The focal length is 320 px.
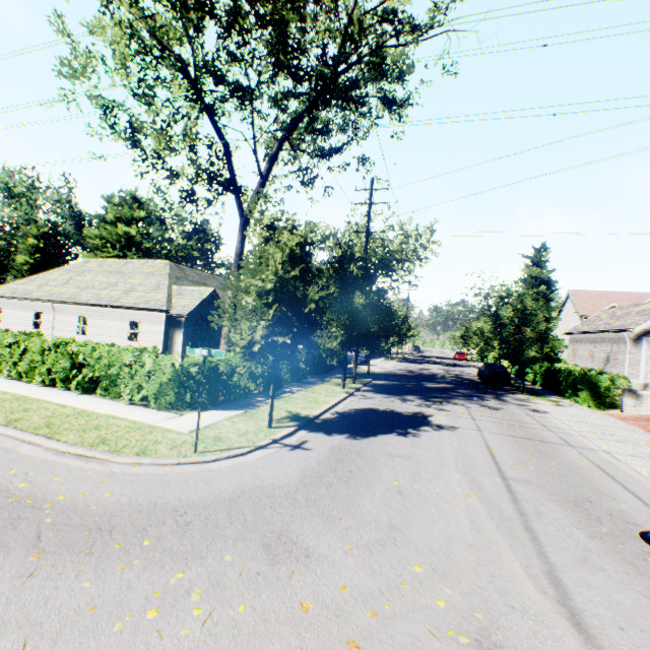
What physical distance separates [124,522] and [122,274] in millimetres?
27623

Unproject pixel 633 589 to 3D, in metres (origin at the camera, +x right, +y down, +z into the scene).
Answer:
(4.01, 3.44, 4.23)

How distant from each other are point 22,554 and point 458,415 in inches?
522

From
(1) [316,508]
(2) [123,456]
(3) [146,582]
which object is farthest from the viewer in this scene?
(2) [123,456]

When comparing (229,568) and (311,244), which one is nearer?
(229,568)

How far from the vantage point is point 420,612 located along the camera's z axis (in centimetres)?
357

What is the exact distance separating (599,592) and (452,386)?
19.0m

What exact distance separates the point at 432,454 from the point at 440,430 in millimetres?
2645

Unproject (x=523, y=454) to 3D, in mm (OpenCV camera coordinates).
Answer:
(5656, 3689, 9258)

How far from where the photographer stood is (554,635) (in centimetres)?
344

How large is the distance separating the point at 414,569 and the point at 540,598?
4.84ft

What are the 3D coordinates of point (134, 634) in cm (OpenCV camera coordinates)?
(-178, 289, 304)

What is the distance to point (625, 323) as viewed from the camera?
2245 cm

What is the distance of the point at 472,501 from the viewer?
20.4ft

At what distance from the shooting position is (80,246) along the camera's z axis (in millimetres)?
71812

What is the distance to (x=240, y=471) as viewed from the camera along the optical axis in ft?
21.5

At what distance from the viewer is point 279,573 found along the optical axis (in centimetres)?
395

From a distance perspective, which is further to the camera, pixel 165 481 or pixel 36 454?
pixel 36 454

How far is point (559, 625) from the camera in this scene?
11.7 feet

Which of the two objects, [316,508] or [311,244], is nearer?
[316,508]

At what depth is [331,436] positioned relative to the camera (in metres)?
9.42

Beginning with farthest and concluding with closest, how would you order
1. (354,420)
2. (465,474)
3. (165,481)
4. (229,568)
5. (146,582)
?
(354,420), (465,474), (165,481), (229,568), (146,582)

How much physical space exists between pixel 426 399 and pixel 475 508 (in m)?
10.8
